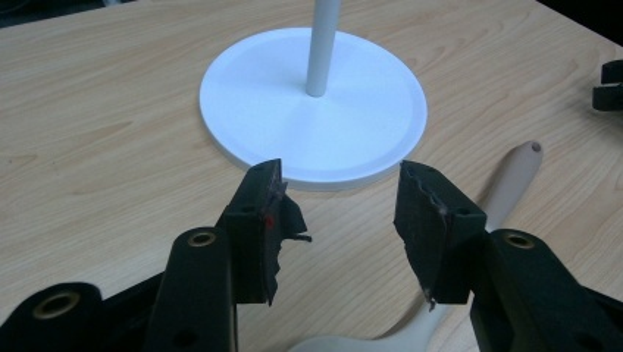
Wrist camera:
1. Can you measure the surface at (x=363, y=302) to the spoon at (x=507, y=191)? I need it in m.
0.148 m
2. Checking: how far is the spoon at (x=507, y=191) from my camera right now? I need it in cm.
25.2 cm
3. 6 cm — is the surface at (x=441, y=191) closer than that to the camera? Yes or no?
no
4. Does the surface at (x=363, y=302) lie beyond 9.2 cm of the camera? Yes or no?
yes
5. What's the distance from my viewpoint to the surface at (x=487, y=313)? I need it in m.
0.068 m
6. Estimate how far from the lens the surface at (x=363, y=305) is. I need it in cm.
20.4 cm
